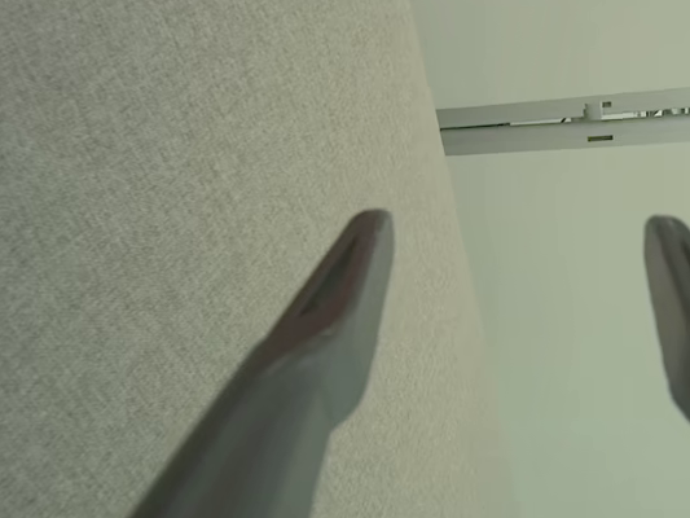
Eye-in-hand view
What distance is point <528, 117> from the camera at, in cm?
82.5
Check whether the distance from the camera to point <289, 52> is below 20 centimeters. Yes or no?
no
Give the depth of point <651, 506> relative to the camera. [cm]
116.5
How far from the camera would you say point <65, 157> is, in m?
0.178
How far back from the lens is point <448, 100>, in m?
0.847
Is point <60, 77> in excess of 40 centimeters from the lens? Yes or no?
no
